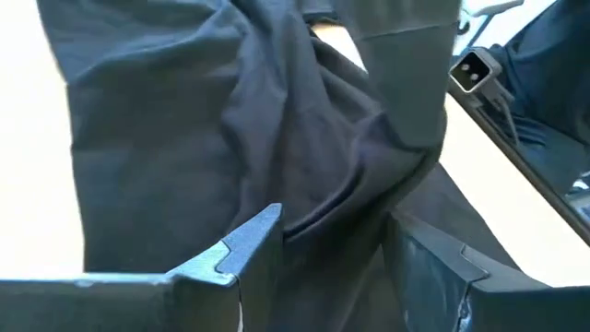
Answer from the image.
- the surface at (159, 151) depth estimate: 0.247m
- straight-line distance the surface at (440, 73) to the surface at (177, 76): 0.256m
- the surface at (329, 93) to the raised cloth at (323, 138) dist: 0.074m
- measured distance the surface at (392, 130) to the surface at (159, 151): 0.204m
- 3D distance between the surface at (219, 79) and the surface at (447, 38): 0.248m
